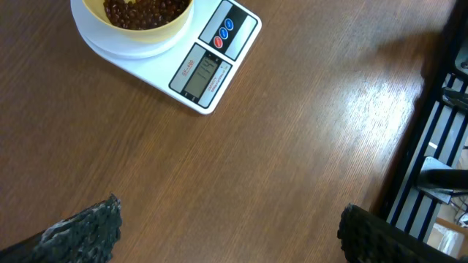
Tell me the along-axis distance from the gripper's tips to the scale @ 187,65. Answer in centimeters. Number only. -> 23.2
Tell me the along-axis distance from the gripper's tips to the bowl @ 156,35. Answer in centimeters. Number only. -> 19.6
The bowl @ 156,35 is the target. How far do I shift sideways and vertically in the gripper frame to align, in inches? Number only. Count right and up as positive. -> [-3.2, 2.1]
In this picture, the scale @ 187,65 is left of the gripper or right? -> left
